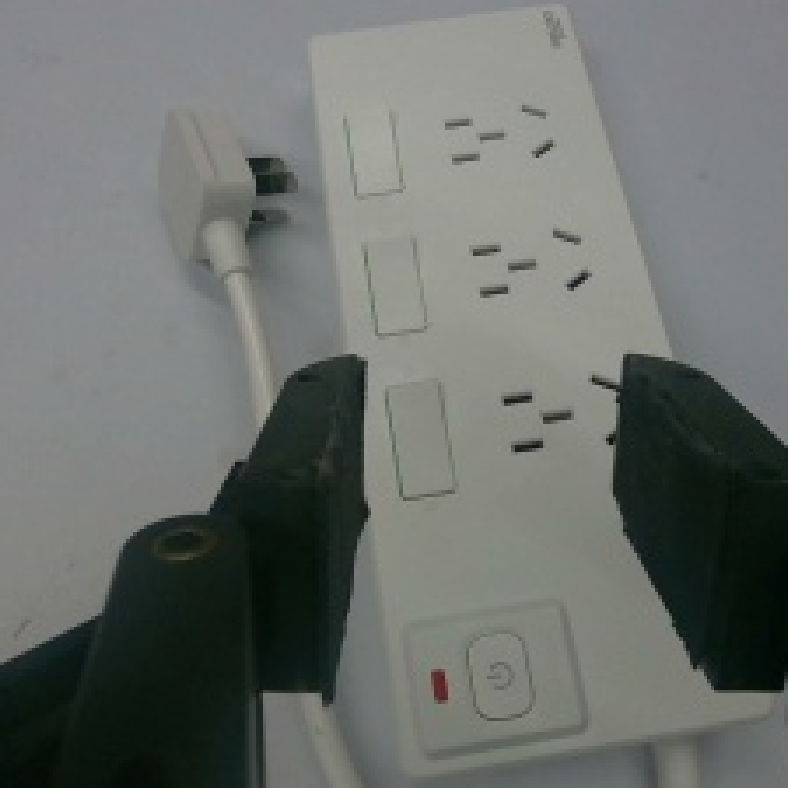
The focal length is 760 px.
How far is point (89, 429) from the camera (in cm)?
22.1
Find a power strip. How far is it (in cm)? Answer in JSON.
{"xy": [499, 302], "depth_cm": 20.7}
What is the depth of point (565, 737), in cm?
16.8
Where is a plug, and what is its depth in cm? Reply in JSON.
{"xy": [215, 183], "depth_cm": 20.9}
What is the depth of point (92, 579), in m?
0.206
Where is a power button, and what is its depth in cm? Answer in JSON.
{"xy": [499, 649], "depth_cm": 17.3}
